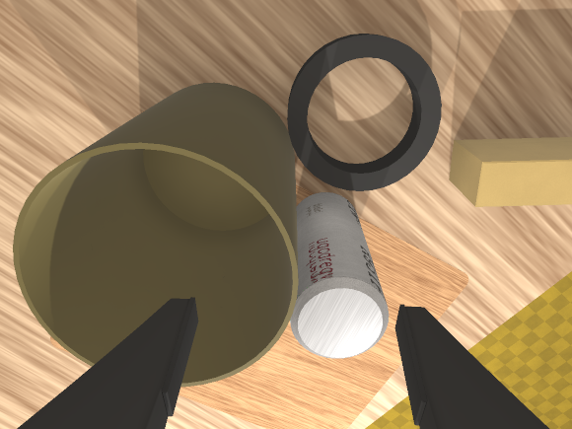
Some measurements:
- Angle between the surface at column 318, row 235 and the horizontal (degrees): 90°
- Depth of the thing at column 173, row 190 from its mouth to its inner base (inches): 7 in
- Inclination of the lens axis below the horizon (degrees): 67°
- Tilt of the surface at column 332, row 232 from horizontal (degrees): 90°
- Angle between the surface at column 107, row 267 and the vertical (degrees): 0°
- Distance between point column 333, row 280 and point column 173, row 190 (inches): 7 in
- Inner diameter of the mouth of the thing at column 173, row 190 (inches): 4 in
